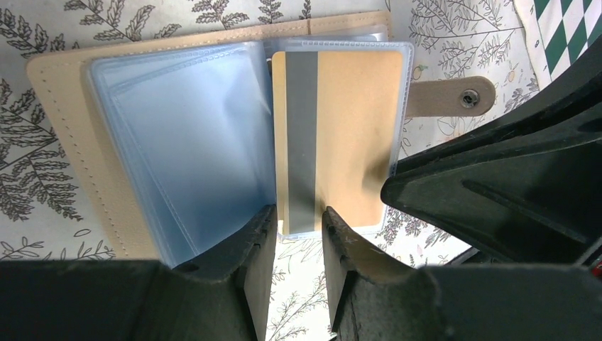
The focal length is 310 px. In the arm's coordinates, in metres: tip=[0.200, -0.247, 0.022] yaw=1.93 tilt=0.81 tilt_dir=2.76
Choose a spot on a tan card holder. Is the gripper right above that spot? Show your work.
Tan card holder: at (64, 142)
Going straight down, the gripper lands at: (297, 212)
Gap right in the picture: about -0.084 m
Gap up in the picture: about 0.042 m
Picture right, in the arm's axes = (cos(yaw), sin(yaw)) = (cos(1.93), sin(1.93)) = (-0.352, 0.936)
Picture up, in the arm's axes = (-sin(yaw), cos(yaw)) = (-0.936, -0.352)
Move = gap right * picture right + gap up * picture up = -0.084 * (-0.352, 0.936) + 0.042 * (-0.936, -0.352) = (-0.010, -0.093) m
Target = tip + move = (0.200, -0.247) + (-0.010, -0.093) = (0.190, -0.340) m
Distance to move = sqrt((-0.010)^2 + (-0.093)^2) = 0.094 m
Lined up (within 0.02 m)? 0.094 >= 0.02, so no
